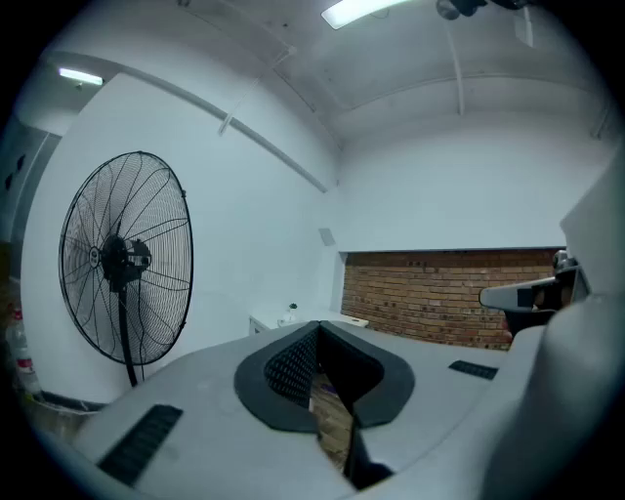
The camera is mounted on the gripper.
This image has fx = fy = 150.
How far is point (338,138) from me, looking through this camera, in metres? 1.829 m.
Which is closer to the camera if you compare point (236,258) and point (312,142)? Point (236,258).
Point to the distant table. (284,321)
